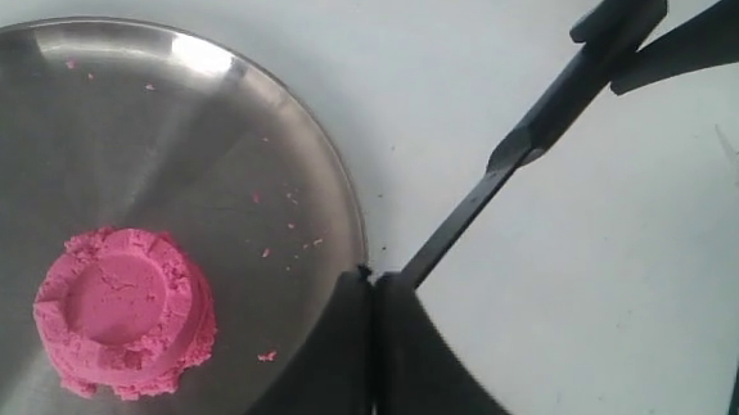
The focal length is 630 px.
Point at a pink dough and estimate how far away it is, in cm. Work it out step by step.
Position in the image: (122, 312)
Endpoints: (39, 330), (212, 296)
Span in the image = sqrt((212 - 39)^2 + (330 - 296)^2) = 176 px
Actual span ≈ 7.5 cm
Depth = focal length * actual span / span in the image = 630 * 7.5 / 176 = 26.8 cm
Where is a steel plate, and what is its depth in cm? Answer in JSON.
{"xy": [278, 116], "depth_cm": 35.8}
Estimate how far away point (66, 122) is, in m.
0.336
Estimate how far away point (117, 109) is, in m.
0.345
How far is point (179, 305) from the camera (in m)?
0.278
